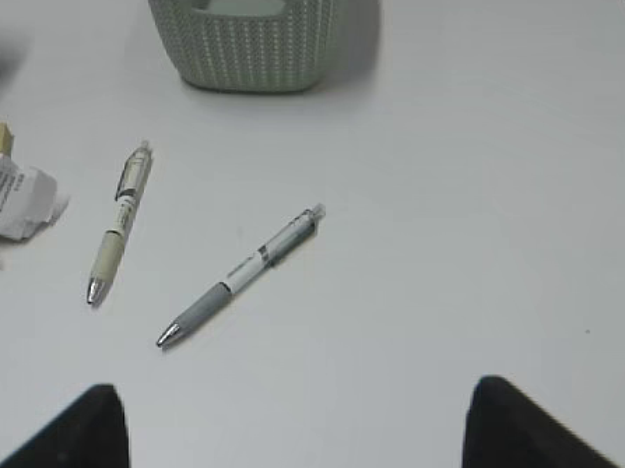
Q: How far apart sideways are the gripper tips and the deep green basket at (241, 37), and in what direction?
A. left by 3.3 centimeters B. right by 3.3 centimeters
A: A. left by 3.3 centimeters
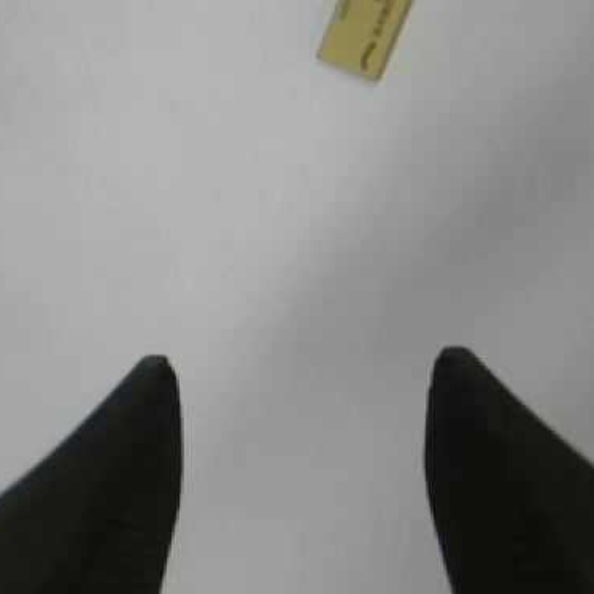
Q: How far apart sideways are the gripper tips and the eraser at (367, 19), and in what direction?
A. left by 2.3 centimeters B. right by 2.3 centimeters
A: B. right by 2.3 centimeters
